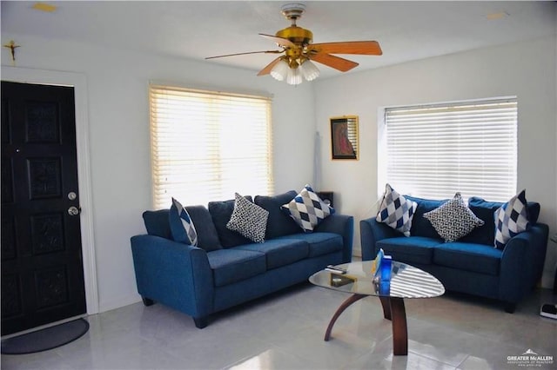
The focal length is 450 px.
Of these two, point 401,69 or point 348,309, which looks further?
point 401,69

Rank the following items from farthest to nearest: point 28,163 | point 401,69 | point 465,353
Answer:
1. point 401,69
2. point 28,163
3. point 465,353

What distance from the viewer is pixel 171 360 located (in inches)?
118

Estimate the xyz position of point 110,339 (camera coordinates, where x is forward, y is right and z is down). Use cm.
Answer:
(337, -126, 116)

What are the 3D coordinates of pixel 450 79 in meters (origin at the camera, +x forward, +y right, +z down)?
(4.72, 1.81, -1.11)

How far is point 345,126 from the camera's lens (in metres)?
5.68

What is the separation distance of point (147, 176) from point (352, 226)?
2223mm

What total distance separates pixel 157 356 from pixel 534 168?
3683 millimetres

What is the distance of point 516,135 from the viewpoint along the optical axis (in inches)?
175

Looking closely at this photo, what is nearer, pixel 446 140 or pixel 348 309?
pixel 348 309

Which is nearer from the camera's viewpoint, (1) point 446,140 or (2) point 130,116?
(2) point 130,116

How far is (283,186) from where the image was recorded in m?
5.65

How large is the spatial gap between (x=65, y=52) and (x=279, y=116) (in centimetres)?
257

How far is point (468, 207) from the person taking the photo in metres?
4.44

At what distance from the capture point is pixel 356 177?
563 centimetres

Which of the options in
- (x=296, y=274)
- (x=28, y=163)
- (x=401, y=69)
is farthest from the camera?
(x=401, y=69)

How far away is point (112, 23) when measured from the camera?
327cm

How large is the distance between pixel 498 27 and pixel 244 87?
263 centimetres

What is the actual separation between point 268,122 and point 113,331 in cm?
292

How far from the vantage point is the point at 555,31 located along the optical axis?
3863 mm

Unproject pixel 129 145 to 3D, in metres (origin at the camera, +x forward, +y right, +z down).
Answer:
(4.15, -1.38, -0.37)

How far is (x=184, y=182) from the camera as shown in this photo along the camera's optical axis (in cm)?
456

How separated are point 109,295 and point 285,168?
2.60 meters
